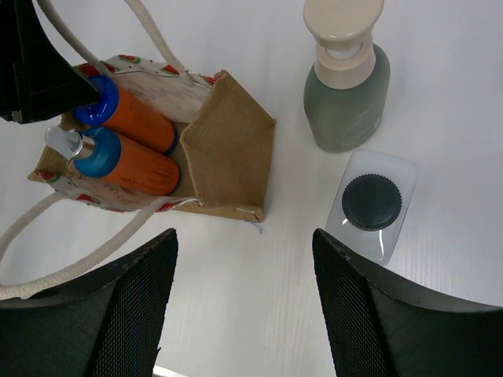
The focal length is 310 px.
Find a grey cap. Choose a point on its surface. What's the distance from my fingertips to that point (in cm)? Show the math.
Where the fingertips would meet: at (243, 233), depth ≈ 14.9 cm
Grey cap: at (372, 206), depth ≈ 18.8 cm
Forward = object depth - fingertip depth = 18.8 - 14.9 = 3.9 cm
Right of the fingertips ≈ 7.7 cm
Down from the fingertips ≈ -1.1 cm
Distance = √(forward² + right² + down²) = √(3.9² + 7.7² + (-1.1)²) = 8.7 cm
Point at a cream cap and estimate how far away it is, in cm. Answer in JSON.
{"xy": [346, 86], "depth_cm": 24.5}
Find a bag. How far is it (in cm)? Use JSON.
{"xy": [229, 148], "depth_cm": 32.2}
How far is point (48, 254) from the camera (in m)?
0.492
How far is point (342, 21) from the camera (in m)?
0.187
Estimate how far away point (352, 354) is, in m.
0.091
